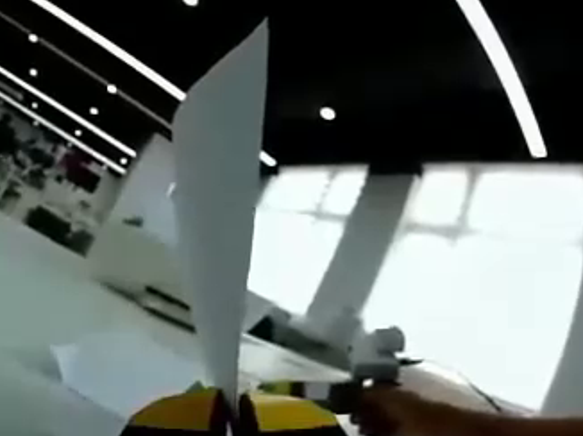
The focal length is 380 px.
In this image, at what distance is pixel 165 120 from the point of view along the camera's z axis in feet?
17.748

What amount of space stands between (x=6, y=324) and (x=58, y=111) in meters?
5.969

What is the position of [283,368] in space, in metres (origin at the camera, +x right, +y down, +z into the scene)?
(-0.011, 0.388, 0.919)

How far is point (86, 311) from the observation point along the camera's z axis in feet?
1.466

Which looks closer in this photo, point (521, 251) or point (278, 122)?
point (521, 251)

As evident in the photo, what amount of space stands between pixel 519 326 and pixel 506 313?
0.144 metres

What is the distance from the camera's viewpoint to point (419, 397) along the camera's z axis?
410mm

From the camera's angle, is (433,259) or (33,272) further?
(433,259)

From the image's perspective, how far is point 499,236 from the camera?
8.572ft

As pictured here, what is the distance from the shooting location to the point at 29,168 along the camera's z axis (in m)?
4.403

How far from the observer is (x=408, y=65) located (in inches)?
113.12

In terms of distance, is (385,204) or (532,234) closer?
(532,234)

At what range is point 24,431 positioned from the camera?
135 mm

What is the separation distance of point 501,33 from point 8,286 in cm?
218.8

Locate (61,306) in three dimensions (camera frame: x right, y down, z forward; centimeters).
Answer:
(-28.3, 11.4, 39.9)

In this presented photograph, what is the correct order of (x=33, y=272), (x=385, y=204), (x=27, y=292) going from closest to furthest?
1. (x=27, y=292)
2. (x=33, y=272)
3. (x=385, y=204)

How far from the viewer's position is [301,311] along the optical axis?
12.011 feet

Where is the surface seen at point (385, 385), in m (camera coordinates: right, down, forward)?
(0.130, 0.216, 0.452)

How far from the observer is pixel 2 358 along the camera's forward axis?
0.617 feet

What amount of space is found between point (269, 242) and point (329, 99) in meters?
1.875

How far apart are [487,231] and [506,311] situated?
0.692m

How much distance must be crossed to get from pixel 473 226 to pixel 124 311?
2.877 meters

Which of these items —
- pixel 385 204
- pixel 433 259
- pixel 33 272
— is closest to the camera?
pixel 33 272
